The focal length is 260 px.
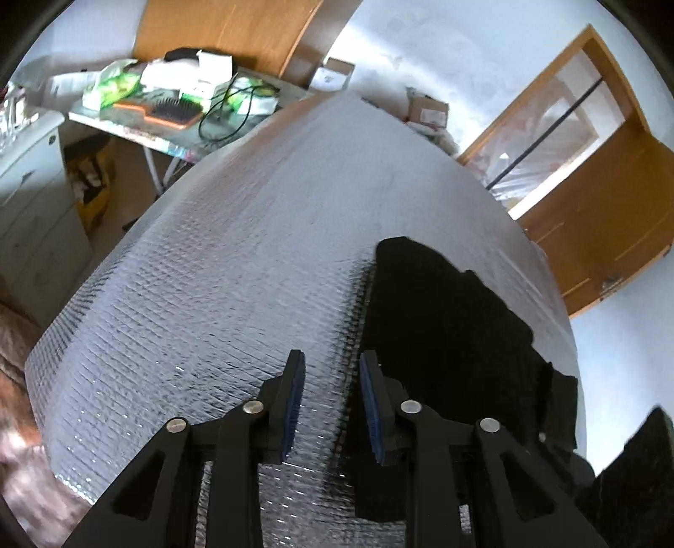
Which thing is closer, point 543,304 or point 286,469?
point 286,469

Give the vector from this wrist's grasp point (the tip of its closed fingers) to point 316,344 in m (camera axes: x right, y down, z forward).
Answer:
(-0.012, -0.002, 0.023)

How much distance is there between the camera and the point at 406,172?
34.5 cm

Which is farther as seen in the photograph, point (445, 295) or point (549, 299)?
point (549, 299)

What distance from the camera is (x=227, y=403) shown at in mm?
114

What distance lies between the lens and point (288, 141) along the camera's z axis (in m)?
0.250

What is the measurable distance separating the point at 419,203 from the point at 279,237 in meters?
0.212

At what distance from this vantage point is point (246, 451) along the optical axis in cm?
5.6

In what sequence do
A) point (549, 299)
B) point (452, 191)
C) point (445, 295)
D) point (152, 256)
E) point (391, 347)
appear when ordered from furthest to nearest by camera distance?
1. point (549, 299)
2. point (452, 191)
3. point (445, 295)
4. point (391, 347)
5. point (152, 256)

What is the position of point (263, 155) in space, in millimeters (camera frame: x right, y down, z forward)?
(-70, -129, 219)

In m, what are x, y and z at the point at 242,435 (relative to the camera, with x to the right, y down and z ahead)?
(-0.027, 0.041, 0.062)

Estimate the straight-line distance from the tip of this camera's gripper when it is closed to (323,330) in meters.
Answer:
0.032

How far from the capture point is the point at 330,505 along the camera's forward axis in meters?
0.106

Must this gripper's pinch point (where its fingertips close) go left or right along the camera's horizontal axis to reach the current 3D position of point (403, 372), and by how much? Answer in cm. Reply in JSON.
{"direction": "right", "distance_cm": 4.6}

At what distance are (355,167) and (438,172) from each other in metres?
0.238

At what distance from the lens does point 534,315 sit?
35.9cm

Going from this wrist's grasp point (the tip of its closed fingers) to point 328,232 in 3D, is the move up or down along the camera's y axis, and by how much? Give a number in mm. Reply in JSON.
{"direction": "up", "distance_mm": 81}

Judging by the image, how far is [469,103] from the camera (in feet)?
3.294

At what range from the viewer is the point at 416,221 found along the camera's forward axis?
0.928 ft

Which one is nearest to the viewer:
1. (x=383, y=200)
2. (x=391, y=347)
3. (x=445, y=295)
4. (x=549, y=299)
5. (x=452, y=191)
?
(x=391, y=347)

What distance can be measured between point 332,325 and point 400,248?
8.7 cm

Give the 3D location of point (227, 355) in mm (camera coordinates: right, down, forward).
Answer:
(-57, 35, 126)

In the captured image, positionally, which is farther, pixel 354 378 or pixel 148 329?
pixel 354 378

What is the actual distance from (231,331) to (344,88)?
1440mm

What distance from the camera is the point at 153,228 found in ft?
0.457

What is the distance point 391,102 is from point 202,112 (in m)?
1.136

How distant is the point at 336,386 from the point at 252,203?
0.471 feet
